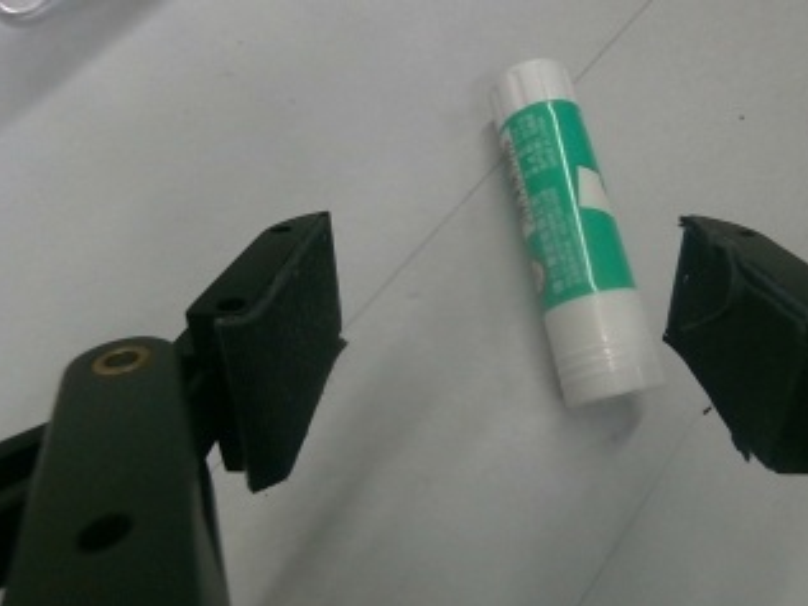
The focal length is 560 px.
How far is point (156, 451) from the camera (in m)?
0.061
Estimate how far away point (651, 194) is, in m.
0.176
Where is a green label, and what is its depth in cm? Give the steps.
Position in the image: (569, 222)
Endpoints: (520, 211), (601, 190)
Size in the image = √((601 - 520)² + (211 - 190)²) = 84 px
Actual size ≈ 2.2 cm
Depth = focal length · actual size / size in the image = 560 · 2.2 / 84 = 14.7 cm
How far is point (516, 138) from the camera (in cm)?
15.6
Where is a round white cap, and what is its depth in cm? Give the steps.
Position in the image: (533, 82)
Endpoints: (493, 102), (567, 74)
Size in the image = √((567 - 493)² + (102 - 74)²) = 79 px
Actual size ≈ 2.3 cm
Depth = focal length · actual size / size in the image = 560 · 2.3 / 79 = 16.3 cm
